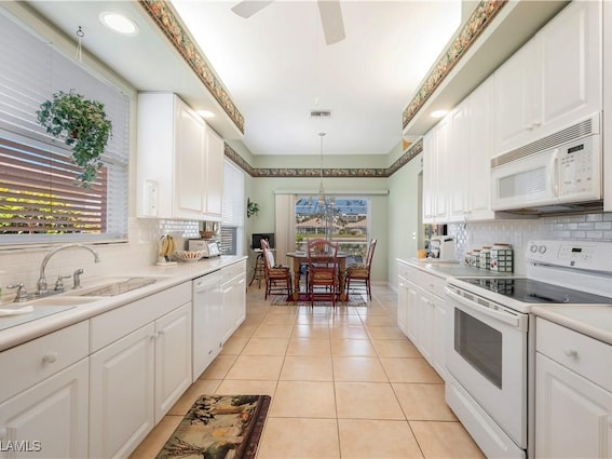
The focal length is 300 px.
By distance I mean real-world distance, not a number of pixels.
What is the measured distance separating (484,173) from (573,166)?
0.80 meters

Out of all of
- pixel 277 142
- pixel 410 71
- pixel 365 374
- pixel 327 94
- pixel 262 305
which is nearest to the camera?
pixel 365 374

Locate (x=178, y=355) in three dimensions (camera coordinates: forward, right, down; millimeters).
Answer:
(1948, -828, 824)

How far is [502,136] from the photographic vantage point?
6.38 feet

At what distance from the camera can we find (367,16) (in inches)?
88.8

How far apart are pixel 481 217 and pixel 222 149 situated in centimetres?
298

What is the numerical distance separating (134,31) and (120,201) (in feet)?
4.03

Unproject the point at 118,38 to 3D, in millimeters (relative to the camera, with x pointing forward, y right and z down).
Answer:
(1851, -1156, -1179)

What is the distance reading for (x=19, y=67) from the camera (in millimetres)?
1593

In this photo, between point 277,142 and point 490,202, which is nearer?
point 490,202

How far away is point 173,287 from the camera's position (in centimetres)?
190

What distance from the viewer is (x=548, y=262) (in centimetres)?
178

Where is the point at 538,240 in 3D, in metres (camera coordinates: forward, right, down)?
(1.96, 1.57, 0.07)

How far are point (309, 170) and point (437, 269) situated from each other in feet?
14.8

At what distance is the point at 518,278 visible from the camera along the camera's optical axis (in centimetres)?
199

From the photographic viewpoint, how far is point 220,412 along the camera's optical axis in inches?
77.8

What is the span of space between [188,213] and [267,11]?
180cm

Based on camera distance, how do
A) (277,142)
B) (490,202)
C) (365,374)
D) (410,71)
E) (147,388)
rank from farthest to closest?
1. (277,142)
2. (410,71)
3. (365,374)
4. (490,202)
5. (147,388)

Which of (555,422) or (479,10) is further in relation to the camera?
(479,10)

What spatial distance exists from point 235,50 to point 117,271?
216 centimetres

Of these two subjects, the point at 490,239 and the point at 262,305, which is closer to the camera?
the point at 490,239

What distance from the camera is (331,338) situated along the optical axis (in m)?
3.29

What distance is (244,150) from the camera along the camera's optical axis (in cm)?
589
